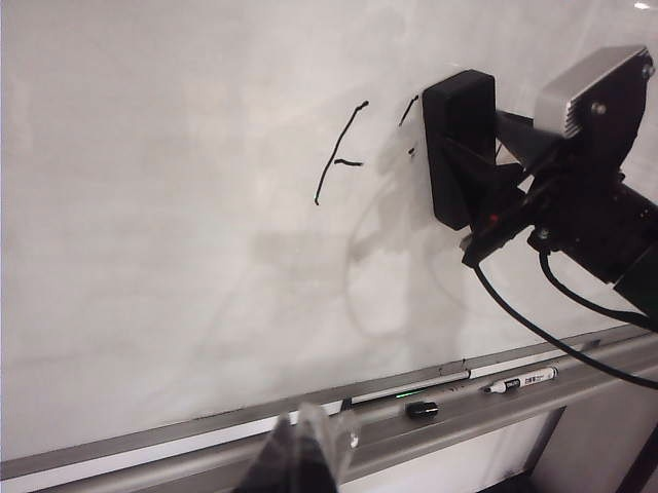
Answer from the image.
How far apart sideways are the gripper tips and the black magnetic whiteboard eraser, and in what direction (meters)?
0.101 meters right
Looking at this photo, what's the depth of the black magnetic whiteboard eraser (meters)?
0.346 meters
